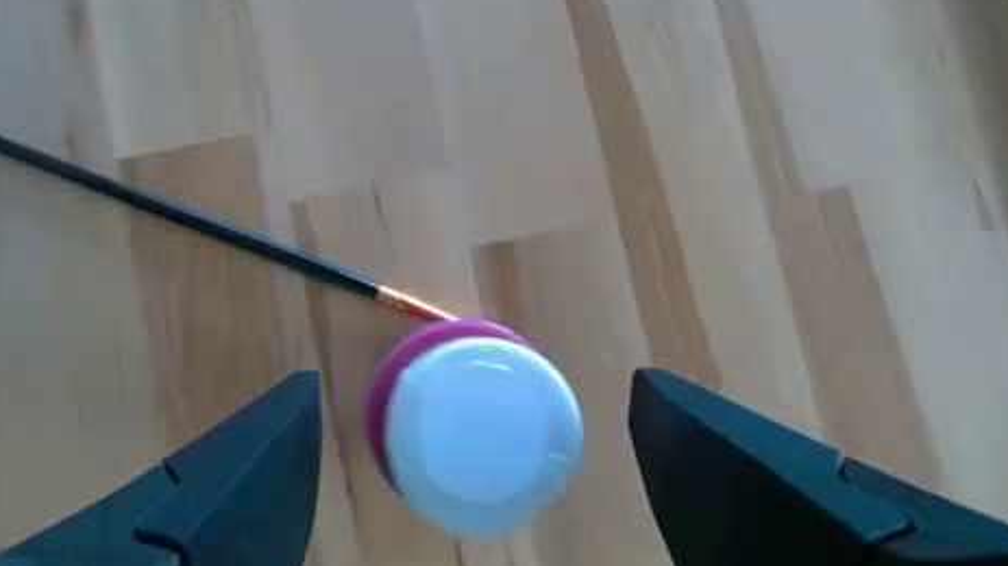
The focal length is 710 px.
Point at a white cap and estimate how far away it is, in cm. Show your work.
Position in the image: (473, 425)
Endpoints: (418, 359), (542, 508)
Size in pixels = sqrt((542 - 418)**2 + (508 - 359)**2) = 194 px
Physical size ~ 2.6 cm
Depth = focal length * physical size / size in pixels = 710 * 2.6 / 194 = 9.5 cm
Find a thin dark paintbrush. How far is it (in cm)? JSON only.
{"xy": [149, 205], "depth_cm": 19.1}
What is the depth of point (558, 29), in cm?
20.5
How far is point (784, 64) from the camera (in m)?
0.21
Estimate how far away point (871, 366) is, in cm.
20.1
